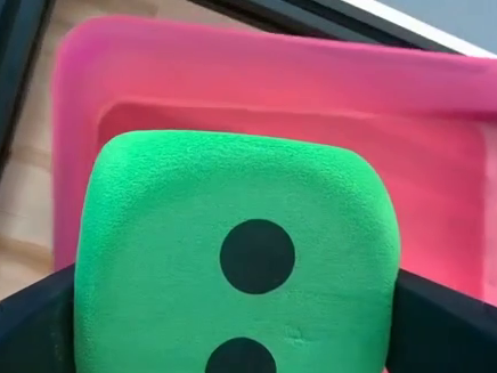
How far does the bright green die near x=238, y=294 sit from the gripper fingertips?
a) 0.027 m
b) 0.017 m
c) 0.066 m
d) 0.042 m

a

